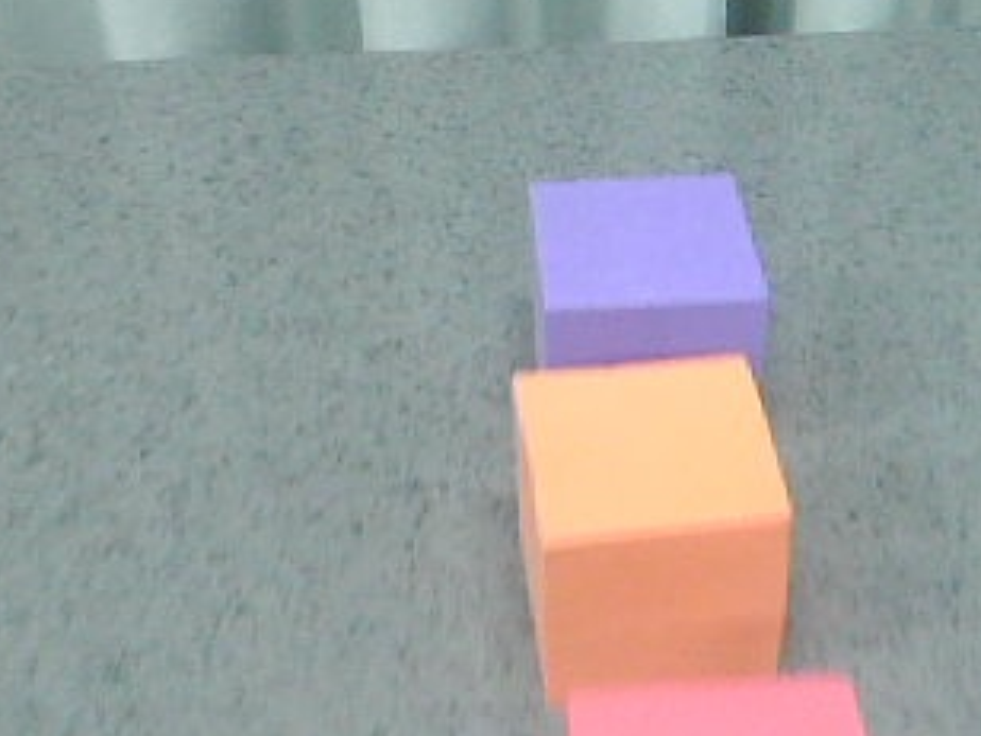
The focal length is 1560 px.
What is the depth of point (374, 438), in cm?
46.2
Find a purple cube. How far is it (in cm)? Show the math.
Position in the image: (651, 272)
Edge pixels: (539, 280), (761, 269)
Size in the image = sqrt((761 - 539)^2 + (280 - 269)^2) = 222 px
Physical size ≈ 6.1 cm
Distance from the camera = focal length * physical size / size in the image = 1560 * 6.1 / 222 = 42.9 cm
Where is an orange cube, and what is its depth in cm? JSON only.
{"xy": [657, 517], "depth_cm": 35.5}
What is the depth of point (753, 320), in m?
0.424
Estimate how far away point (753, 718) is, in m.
0.316
